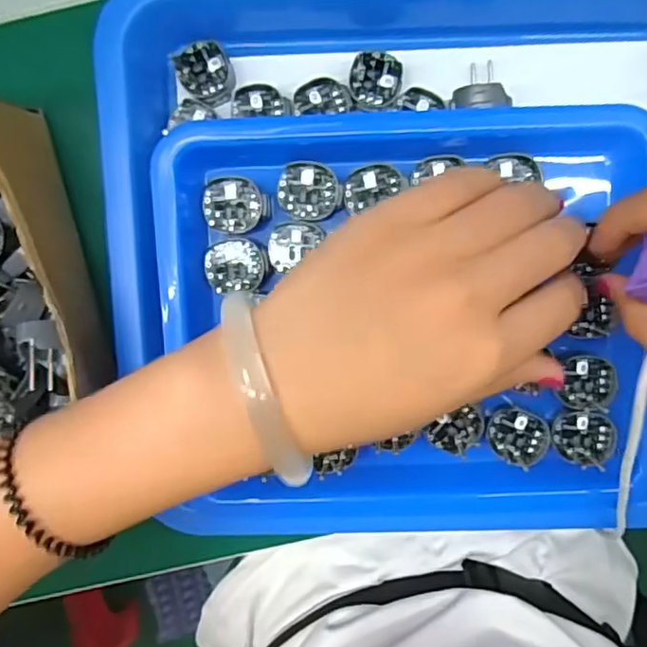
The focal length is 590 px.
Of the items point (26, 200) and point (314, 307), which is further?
point (26, 200)

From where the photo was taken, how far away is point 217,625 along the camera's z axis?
1.227 ft

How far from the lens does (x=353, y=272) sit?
7.45 inches

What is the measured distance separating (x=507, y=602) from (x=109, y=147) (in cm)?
29.0

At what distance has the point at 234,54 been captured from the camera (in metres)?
0.307

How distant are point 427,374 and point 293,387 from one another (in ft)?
0.139

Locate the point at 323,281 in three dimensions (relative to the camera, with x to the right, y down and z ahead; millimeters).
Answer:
(0, -13, 190)

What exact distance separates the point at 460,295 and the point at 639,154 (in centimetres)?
12.6

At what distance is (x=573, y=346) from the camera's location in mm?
264

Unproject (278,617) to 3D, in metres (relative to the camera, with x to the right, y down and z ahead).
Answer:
(-0.026, 0.174, 0.352)

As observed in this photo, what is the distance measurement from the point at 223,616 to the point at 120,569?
7.3cm

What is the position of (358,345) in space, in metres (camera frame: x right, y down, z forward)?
(0.011, 0.007, 0.184)

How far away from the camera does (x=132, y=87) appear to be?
0.920 feet

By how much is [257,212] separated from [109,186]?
0.238ft

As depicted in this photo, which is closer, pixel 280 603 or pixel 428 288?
pixel 428 288

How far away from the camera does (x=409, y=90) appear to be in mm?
285

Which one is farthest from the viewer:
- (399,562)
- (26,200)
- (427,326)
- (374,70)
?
(399,562)

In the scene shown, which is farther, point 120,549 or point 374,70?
point 120,549

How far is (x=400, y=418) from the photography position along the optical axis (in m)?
0.192

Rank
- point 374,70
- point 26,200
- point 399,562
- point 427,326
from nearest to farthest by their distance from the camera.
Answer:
point 427,326 → point 26,200 → point 374,70 → point 399,562

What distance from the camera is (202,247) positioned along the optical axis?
27.1 cm

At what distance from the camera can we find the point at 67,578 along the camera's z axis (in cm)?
33.2

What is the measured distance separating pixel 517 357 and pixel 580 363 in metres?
0.095
